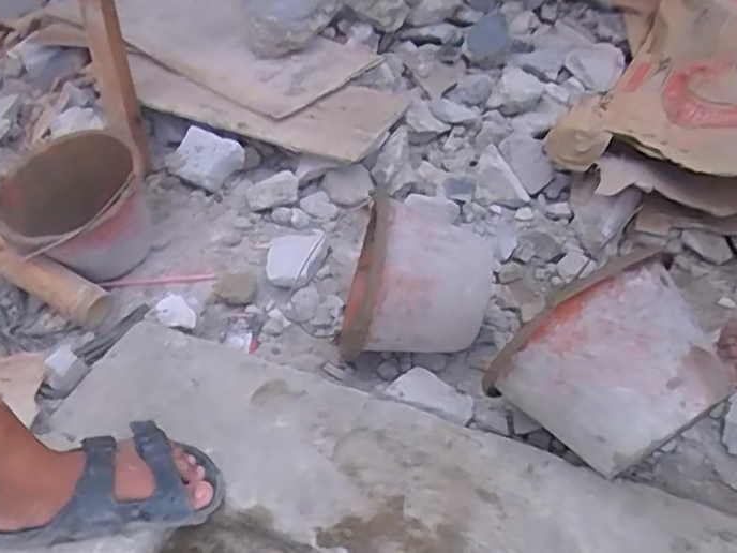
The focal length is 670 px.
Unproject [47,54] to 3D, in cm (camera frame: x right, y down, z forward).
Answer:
(-84.0, -58.2, 170.2)

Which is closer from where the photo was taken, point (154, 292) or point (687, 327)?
point (687, 327)

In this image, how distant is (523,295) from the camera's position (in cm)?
106.8

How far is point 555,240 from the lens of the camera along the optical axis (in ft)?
3.795

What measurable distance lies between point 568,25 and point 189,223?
117.1 centimetres

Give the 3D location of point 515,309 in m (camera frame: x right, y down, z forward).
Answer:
(0.225, 0.050, 1.043)

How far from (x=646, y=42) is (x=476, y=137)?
0.608m

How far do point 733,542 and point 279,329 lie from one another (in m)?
0.627

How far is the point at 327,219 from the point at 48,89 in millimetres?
903

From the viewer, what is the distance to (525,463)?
2.523 feet

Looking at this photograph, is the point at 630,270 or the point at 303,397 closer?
the point at 630,270

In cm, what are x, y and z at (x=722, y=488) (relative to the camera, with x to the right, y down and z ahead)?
(41.0, 24.6, 80.2)

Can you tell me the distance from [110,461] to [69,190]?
0.607 meters

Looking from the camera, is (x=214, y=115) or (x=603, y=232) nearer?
(x=603, y=232)

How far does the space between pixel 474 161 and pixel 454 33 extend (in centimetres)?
45.7

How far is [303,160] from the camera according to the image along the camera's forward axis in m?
1.259

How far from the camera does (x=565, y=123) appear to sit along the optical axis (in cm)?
118.2

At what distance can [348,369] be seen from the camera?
3.130ft

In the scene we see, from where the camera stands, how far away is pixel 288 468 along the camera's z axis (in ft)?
2.472

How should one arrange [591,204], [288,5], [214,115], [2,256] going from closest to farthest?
[2,256] < [591,204] < [214,115] < [288,5]

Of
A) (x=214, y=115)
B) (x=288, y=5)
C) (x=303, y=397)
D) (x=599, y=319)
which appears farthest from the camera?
(x=288, y=5)

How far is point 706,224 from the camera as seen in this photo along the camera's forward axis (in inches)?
44.57

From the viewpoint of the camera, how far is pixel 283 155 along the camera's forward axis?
1315 millimetres
